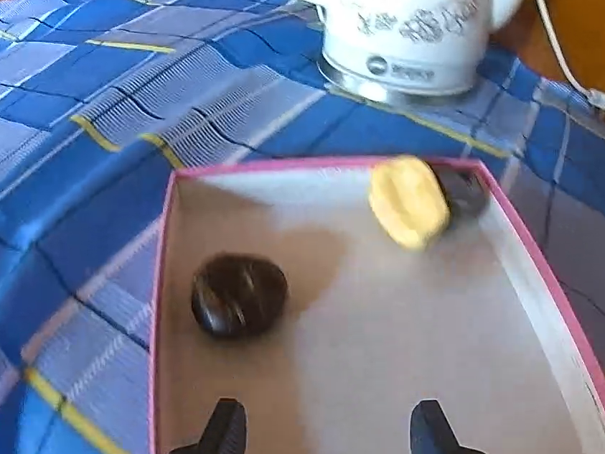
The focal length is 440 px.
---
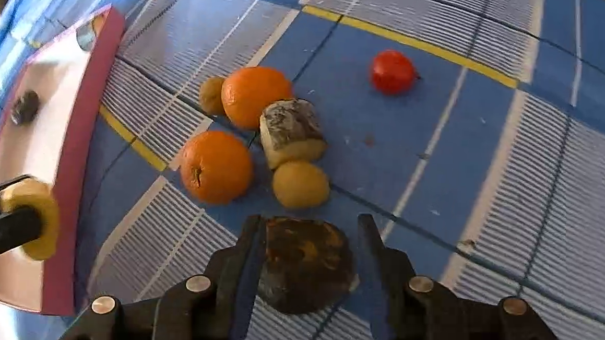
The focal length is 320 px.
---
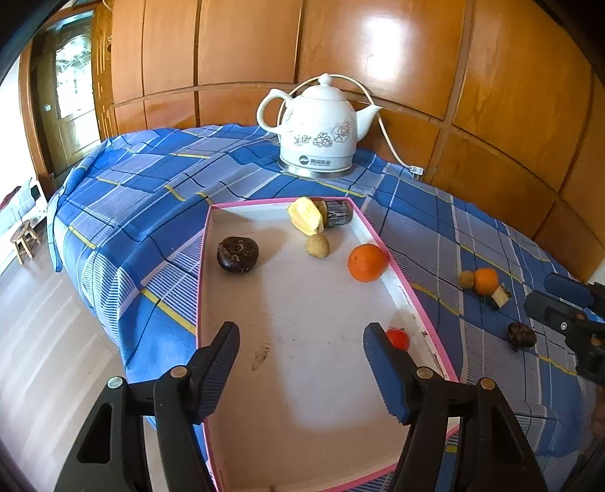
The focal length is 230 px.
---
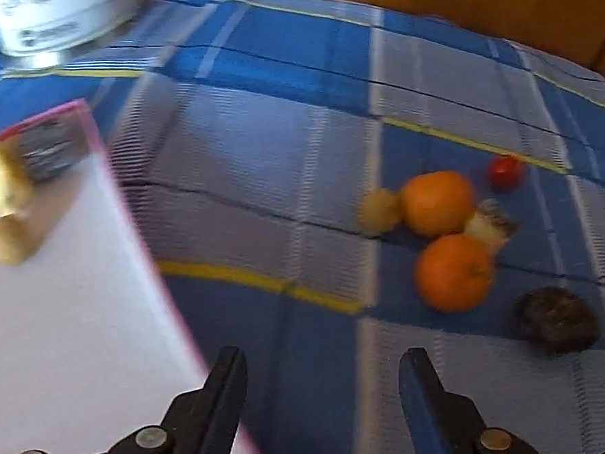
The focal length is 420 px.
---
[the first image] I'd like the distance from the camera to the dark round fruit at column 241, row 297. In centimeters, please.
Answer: Its depth is about 18.7 centimetres.
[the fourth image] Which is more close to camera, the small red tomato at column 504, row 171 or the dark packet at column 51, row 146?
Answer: The closer one is the dark packet.
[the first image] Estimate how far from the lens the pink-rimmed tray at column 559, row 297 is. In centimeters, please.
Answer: 19.9 centimetres, roughly.
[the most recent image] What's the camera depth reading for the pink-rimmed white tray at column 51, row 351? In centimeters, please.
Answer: Approximately 16.4 centimetres.
